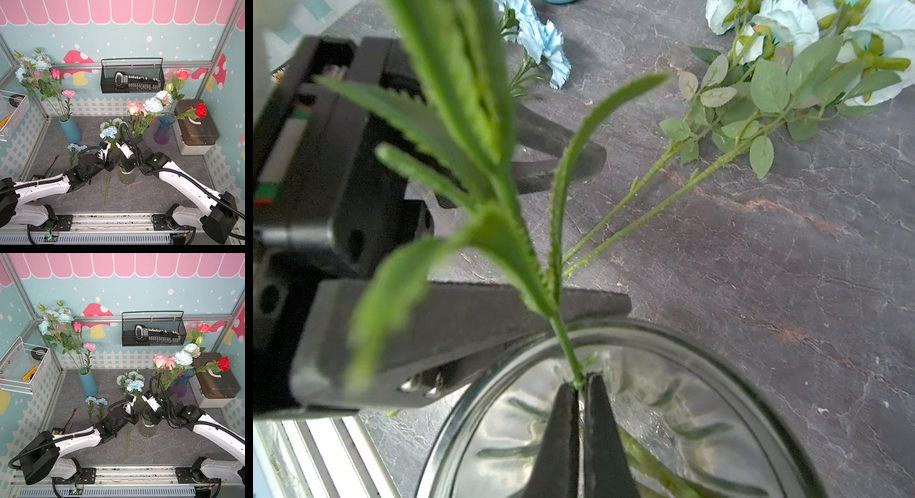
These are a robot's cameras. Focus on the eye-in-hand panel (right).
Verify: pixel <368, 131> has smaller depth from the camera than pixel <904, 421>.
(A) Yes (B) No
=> (A) Yes
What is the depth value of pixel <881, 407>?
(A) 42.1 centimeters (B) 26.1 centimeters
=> (B) 26.1 centimeters
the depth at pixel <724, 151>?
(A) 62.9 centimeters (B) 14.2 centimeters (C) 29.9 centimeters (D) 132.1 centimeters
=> (C) 29.9 centimeters
